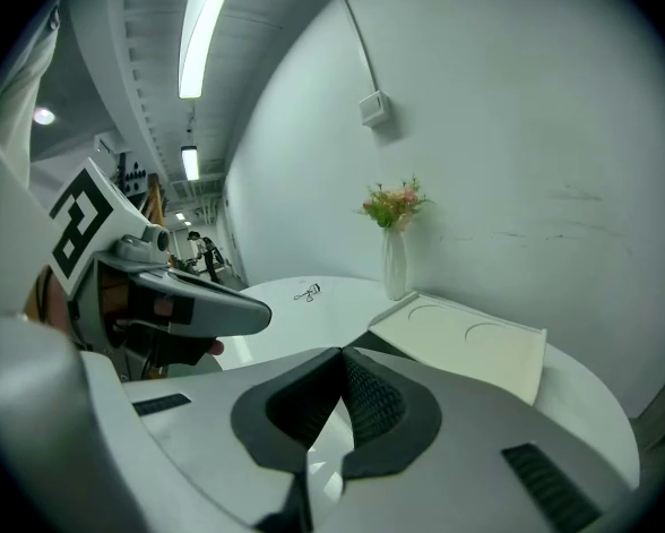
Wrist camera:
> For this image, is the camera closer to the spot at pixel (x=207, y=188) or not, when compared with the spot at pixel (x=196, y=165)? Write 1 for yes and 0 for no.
0
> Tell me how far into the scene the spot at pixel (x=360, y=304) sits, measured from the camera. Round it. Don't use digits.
Fifty centimetres.
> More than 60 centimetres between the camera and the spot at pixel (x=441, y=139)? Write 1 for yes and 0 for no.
0
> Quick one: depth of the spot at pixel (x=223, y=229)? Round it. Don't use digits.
Four hundred eleven centimetres.
